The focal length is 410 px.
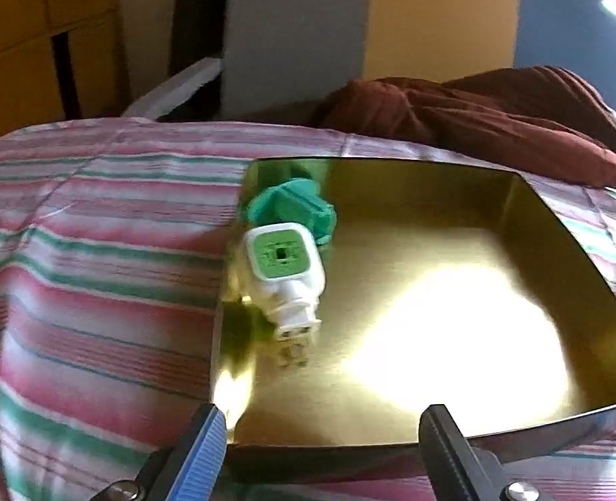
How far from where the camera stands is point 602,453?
200mm

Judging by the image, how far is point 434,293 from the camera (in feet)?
1.046

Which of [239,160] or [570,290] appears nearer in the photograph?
[570,290]

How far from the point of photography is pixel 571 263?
0.982 feet

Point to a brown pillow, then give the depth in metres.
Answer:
(478, 119), 0.526 metres

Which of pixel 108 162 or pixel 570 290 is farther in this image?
pixel 108 162

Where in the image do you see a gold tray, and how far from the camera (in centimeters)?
(565, 249), 30.9 centimeters

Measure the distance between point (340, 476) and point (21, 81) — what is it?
3.892 ft

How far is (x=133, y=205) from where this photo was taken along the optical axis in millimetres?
423

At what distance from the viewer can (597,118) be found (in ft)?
1.757

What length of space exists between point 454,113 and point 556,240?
288 millimetres

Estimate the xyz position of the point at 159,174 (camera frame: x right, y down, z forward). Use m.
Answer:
(-0.180, -0.096, 0.474)

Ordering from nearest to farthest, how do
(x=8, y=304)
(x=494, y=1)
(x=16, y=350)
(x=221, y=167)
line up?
1. (x=16, y=350)
2. (x=8, y=304)
3. (x=221, y=167)
4. (x=494, y=1)

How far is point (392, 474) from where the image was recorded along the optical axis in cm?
19.4

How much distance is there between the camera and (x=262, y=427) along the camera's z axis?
0.227 m

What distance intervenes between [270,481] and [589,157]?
571 mm

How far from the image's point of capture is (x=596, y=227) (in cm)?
42.9

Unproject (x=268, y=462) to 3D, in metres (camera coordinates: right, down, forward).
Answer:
(-0.019, 0.099, 0.174)

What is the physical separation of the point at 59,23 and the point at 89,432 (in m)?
1.235
